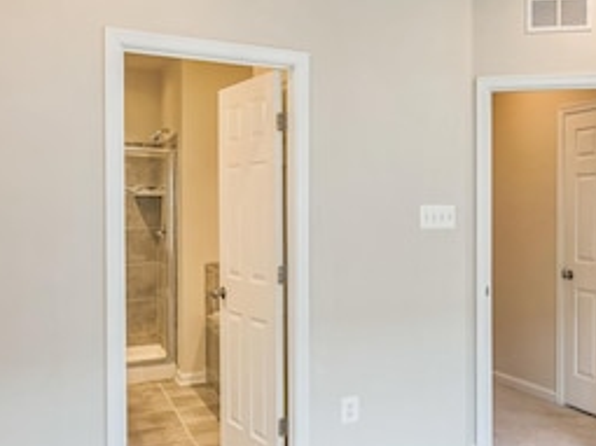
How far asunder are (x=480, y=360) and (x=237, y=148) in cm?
169

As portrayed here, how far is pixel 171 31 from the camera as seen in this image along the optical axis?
3071 mm

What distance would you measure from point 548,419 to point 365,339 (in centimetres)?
171

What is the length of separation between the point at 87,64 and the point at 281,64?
78 cm

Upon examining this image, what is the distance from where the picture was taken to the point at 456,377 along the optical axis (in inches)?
140

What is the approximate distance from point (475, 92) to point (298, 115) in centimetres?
101

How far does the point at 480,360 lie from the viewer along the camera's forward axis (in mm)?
3638

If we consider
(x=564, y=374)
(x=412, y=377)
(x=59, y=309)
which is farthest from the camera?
(x=564, y=374)

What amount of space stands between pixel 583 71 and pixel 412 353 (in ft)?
5.59

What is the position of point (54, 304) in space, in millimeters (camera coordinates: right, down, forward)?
(-870, 307, 2933)

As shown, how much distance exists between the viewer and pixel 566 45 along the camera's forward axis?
11.3 feet

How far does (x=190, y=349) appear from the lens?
5629 millimetres

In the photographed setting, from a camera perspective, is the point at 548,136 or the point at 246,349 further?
the point at 548,136

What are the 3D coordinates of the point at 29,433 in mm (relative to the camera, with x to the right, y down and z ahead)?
(-948, 778, 2908)

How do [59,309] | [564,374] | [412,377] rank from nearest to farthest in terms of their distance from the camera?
[59,309] → [412,377] → [564,374]

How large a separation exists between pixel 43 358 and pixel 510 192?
133 inches

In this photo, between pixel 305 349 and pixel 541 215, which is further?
pixel 541 215

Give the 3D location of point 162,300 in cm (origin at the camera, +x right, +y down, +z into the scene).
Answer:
(-104, 63, 618)

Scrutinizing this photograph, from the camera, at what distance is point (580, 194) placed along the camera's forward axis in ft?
14.4

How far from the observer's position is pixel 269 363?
343 cm

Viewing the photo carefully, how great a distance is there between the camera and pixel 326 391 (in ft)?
10.9

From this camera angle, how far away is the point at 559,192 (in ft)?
15.0

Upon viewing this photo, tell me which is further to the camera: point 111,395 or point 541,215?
point 541,215
